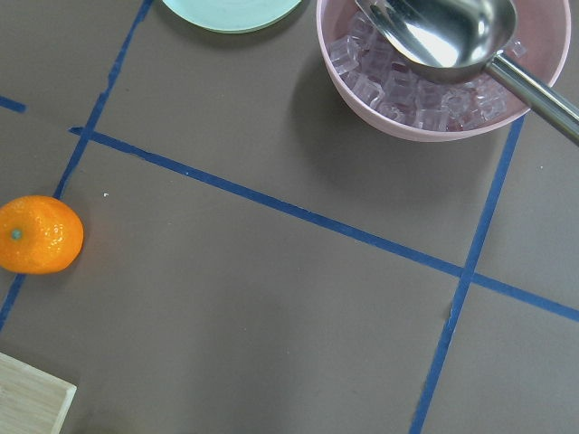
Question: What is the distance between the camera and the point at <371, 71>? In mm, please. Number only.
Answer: 375

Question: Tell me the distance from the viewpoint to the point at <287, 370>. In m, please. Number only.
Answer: 0.389

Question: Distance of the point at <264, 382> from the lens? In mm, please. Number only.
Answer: 388

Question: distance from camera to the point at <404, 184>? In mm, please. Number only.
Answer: 408

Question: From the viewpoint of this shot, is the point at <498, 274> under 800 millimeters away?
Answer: Yes

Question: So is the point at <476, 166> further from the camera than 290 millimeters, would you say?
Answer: Yes

